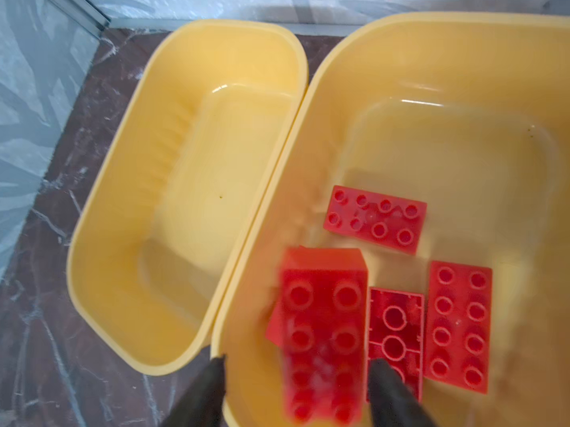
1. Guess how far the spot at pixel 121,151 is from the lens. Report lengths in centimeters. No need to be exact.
About 25 cm.
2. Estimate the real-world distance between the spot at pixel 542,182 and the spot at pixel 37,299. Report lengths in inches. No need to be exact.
About 21 in.
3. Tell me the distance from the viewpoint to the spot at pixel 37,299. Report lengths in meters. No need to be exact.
About 0.36 m.
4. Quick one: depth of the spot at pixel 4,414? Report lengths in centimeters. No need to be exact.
About 34 cm.
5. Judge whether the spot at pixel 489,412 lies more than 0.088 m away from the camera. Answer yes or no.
Yes.
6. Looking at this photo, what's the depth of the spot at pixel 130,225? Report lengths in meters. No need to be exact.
About 0.27 m.
